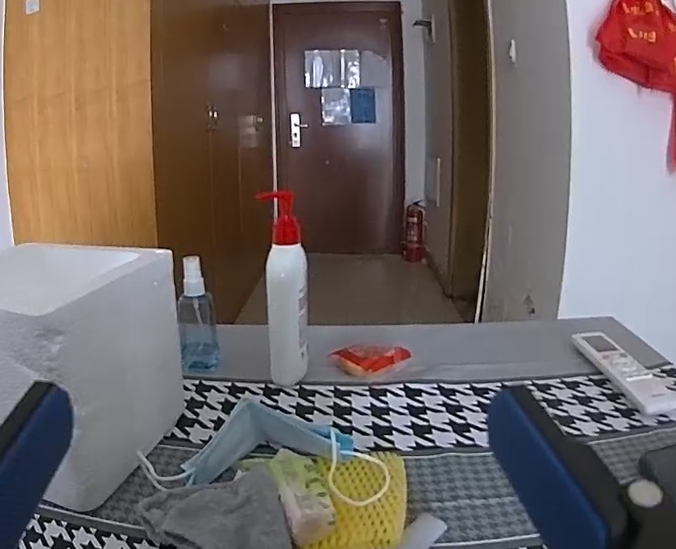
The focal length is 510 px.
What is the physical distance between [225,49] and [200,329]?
7.087ft

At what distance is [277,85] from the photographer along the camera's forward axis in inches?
148.80

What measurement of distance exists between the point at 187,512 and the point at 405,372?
0.31 metres

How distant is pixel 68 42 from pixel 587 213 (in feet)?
5.72

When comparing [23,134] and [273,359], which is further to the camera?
[23,134]

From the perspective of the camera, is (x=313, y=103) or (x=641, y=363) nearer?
(x=641, y=363)

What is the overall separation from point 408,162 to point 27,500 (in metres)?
4.02

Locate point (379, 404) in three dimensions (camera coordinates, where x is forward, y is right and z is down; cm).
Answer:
(48.8, 4.3, 12.8)

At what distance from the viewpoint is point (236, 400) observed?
1.610 feet

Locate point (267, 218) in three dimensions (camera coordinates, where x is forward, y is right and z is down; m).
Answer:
(3.706, -0.520, -0.414)

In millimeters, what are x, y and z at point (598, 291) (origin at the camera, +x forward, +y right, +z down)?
(1444, 829, 65)

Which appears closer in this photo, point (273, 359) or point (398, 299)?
point (273, 359)

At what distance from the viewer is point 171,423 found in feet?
1.41

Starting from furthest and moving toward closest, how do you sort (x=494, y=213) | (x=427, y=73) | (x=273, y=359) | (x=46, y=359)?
(x=427, y=73)
(x=494, y=213)
(x=273, y=359)
(x=46, y=359)

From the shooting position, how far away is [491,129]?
2.14 metres

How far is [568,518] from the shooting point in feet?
0.24

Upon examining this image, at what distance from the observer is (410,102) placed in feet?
12.48

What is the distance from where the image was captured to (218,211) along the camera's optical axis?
230.3 centimetres

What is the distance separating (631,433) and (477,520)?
0.20 metres

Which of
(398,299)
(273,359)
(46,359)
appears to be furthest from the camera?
(398,299)

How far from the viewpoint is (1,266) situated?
1.315 ft

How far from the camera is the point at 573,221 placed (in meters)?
1.39

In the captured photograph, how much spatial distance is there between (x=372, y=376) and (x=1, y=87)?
1.65 meters
